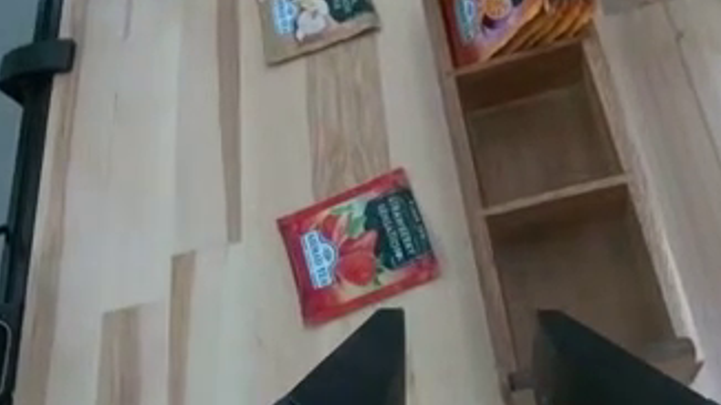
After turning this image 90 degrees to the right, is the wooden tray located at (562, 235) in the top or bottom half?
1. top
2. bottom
2. bottom

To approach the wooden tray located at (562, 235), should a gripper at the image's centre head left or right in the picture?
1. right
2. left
1. right

